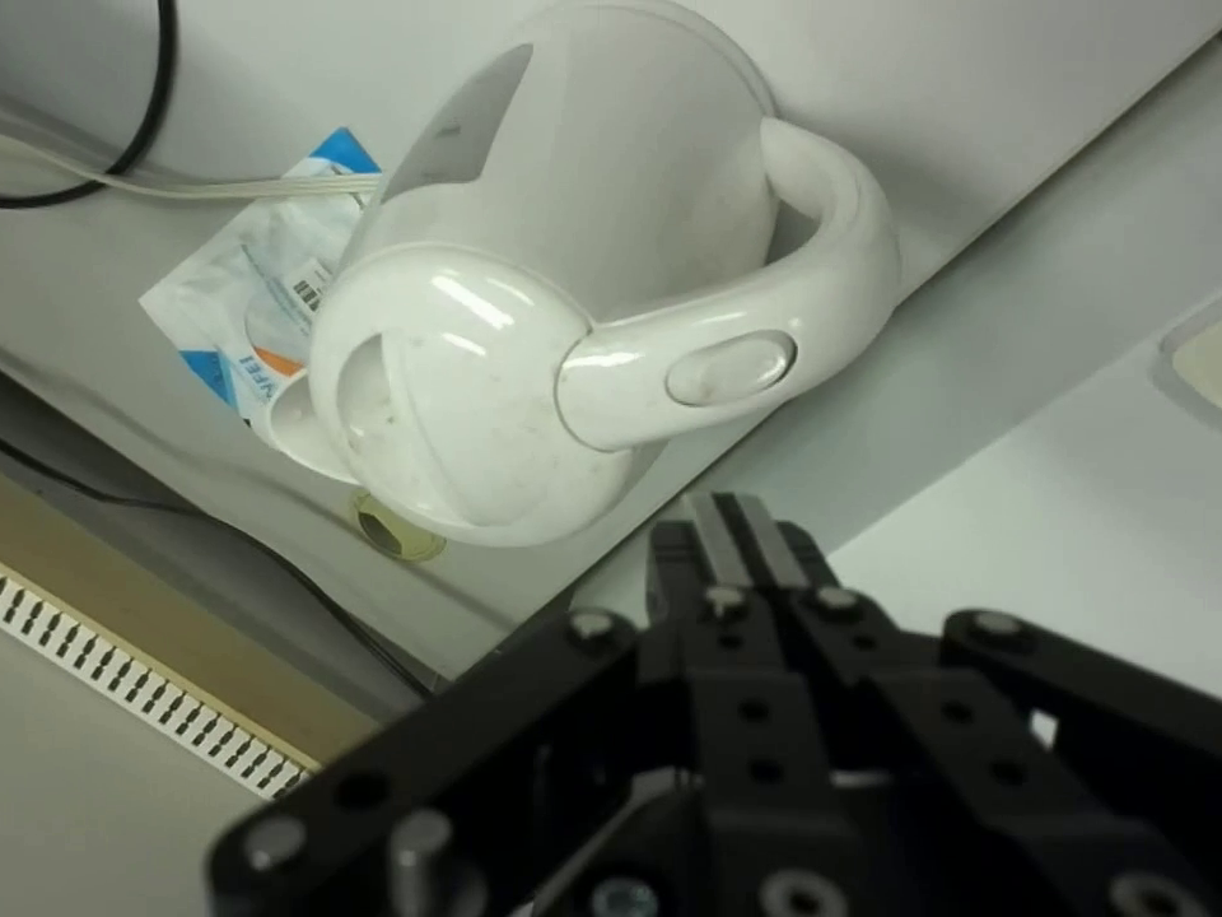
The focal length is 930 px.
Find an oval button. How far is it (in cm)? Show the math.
Pixel: (732, 369)
Opposite edges: (665, 391), (794, 350)
Size in the image = sqrt((794 - 665)^2 + (391 - 350)^2) = 135 px
True size: about 3.6 cm
Distance from the camera = focal length * true size / size in the image = 930 * 3.6 / 135 = 24.8 cm
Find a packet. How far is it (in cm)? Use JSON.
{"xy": [248, 282], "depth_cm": 57.3}
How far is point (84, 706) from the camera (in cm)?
60.9
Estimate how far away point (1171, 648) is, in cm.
35.1
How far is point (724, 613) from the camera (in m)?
0.13
